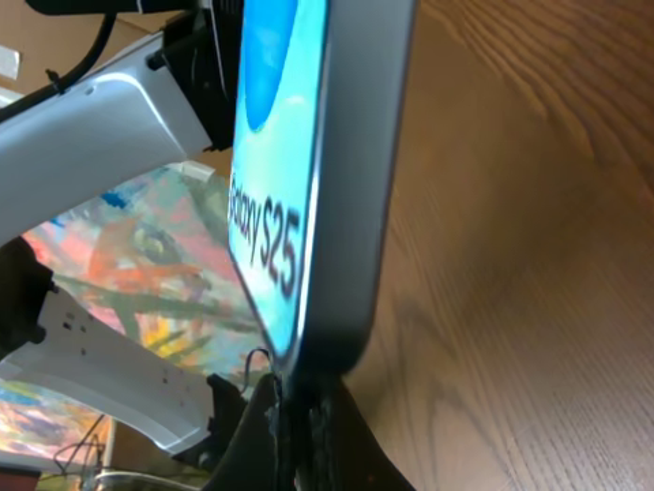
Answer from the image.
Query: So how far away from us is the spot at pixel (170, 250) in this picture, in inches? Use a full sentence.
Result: In this image, the depth of the spot at pixel (170, 250) is roughly 40.6 in.
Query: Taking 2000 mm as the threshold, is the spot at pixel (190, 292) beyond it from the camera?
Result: No
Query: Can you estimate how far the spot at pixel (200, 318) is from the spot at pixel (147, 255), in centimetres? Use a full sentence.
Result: The actual distance between the spot at pixel (147, 255) and the spot at pixel (200, 318) is close to 27.4 cm.
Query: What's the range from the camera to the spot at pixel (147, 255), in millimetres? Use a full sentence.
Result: The camera sees the spot at pixel (147, 255) at a depth of 1030 mm.
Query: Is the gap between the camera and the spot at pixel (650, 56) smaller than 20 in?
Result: Yes
